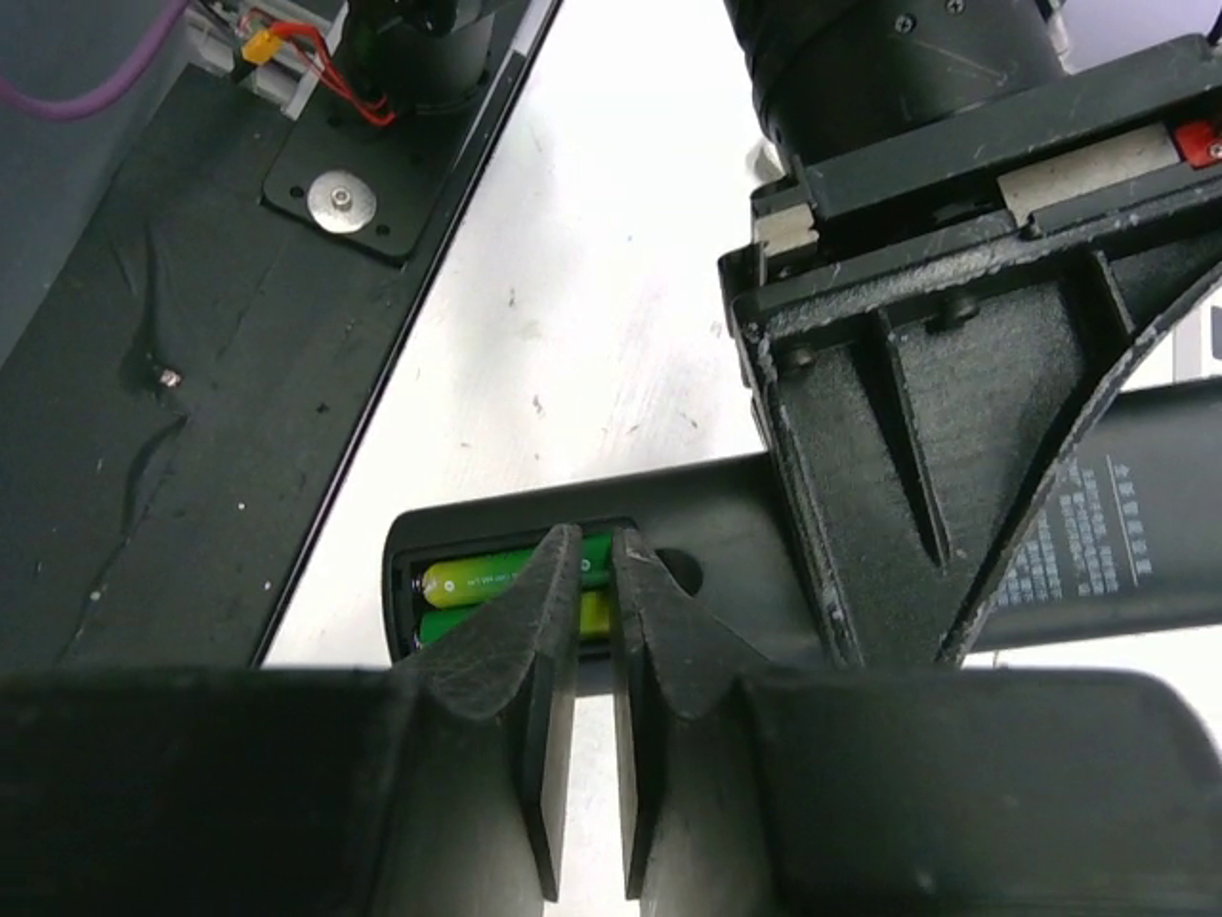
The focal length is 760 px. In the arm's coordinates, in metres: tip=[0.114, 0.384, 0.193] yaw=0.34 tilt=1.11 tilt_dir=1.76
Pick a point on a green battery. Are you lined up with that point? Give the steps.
Green battery: pixel (451, 583)
Spot straight below the gripper: (588, 551)
Gap right in the image ≈ -0.025 m
Gap up in the image ≈ -0.006 m
Image right, in the arm's axes = (cos(yaw), sin(yaw)) = (cos(0.34), sin(0.34)) = (0.943, 0.333)
Image up, in the arm's axes = (-sin(yaw), cos(yaw)) = (-0.333, 0.943)
Move = gap right × image right + gap up × image up = -0.025 × (0.943, 0.333) + (-0.006) × (-0.333, 0.943) = (-0.022, -0.014) m
New position = tip + move = (0.114, 0.384) + (-0.022, -0.014) = (0.092, 0.370) m
Length of the move = √((-0.022)² + (-0.014)²) = 0.026 m
Lined up (within 0.02 m)? 0.026 ≥ 0.02, so no
